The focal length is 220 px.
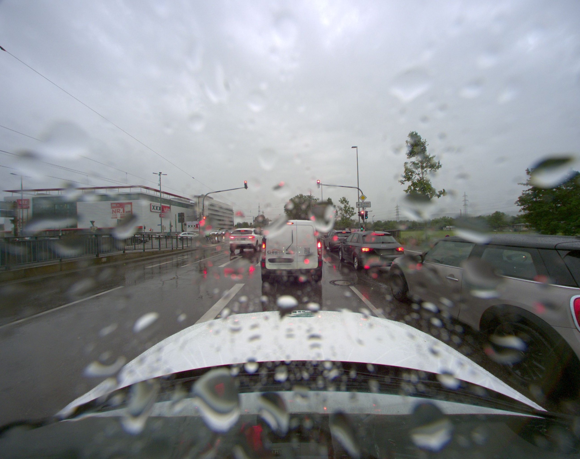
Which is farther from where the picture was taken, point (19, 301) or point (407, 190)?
point (407, 190)

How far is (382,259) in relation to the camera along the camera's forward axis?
7259 mm

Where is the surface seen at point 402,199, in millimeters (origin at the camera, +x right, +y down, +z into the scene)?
(10869, -2817, 21751)

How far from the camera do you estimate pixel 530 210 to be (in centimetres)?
3084

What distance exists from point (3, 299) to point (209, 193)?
18098 millimetres

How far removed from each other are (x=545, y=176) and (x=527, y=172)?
1992mm

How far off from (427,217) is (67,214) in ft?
99.0

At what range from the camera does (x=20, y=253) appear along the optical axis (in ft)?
21.9

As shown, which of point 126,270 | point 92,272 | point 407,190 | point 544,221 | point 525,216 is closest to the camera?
point 92,272

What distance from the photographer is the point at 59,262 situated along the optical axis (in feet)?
25.4

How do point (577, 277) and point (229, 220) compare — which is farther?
point (229, 220)

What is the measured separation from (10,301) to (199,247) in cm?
1303

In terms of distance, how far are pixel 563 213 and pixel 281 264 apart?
41.2 metres

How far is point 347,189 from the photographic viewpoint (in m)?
23.3

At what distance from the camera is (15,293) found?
20.9ft

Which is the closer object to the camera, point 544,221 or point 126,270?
point 126,270

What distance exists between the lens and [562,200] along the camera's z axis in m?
29.3

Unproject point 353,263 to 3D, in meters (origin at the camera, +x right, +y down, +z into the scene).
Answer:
(2.10, 1.21, 7.64)

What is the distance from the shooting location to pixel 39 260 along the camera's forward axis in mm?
7176

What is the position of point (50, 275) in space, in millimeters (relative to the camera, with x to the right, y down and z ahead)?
(-7903, 1503, 7032)

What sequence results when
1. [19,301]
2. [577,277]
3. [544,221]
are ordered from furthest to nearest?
[544,221], [19,301], [577,277]

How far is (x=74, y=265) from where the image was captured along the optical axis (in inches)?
320

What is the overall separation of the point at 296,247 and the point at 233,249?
952cm
